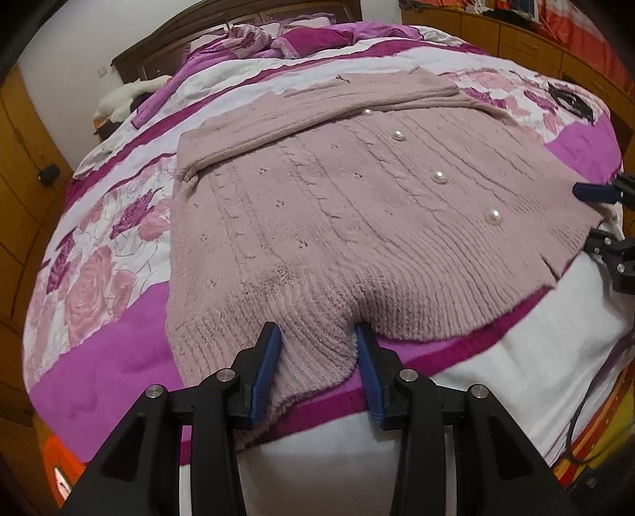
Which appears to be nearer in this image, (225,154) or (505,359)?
(505,359)

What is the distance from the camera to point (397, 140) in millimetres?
208

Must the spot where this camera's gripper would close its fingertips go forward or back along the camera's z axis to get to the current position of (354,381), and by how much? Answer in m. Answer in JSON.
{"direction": "back", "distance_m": 0.032}

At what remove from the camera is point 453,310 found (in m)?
0.104

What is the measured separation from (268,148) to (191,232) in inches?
4.68

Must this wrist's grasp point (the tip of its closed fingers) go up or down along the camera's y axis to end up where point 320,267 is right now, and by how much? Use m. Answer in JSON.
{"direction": "up", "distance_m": 0.034}

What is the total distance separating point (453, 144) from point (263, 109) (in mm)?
279

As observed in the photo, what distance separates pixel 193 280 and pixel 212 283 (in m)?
0.017

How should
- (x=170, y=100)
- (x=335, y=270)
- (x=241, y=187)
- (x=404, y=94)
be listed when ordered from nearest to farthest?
(x=335, y=270) → (x=241, y=187) → (x=404, y=94) → (x=170, y=100)

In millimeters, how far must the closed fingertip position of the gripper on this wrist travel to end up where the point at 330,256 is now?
44

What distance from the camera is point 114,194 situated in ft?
0.943

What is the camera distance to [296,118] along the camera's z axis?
24.4 cm

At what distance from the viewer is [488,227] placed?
0.432 feet

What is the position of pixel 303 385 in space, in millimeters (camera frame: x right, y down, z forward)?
(-6, 51, 96)

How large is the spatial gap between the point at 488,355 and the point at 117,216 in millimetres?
415

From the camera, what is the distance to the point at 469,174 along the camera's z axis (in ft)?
0.565

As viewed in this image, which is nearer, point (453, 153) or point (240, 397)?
point (240, 397)

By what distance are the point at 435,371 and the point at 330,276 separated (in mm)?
70

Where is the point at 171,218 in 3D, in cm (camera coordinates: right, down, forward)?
(-13.8, -4.5, 19.8)

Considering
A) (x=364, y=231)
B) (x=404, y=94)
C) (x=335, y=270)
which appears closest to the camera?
(x=335, y=270)

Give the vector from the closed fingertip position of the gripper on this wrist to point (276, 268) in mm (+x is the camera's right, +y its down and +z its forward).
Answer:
(-24, -33, 11)

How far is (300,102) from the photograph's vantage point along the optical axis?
28.5 centimetres

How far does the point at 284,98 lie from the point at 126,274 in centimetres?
34.6

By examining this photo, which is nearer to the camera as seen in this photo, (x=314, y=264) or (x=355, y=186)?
(x=314, y=264)

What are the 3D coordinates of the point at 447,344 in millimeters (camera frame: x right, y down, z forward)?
(59, 36, 96)

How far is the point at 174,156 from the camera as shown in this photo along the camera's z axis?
300mm

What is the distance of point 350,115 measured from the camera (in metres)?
0.246
